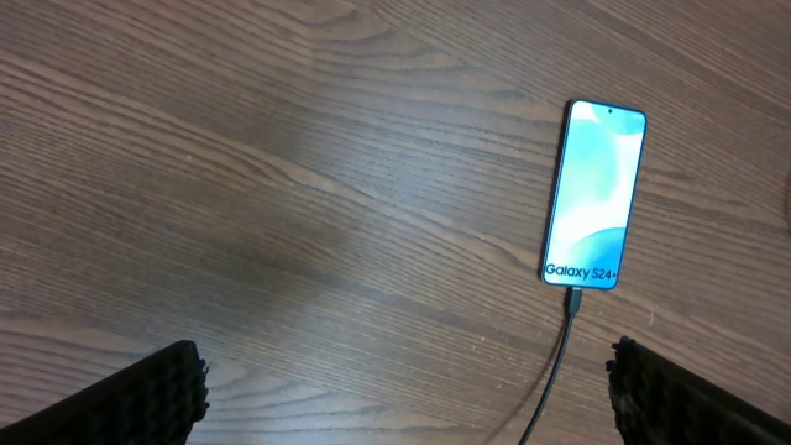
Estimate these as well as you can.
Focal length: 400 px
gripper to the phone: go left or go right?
Right
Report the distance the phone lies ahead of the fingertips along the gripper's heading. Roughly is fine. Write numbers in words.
Ten inches
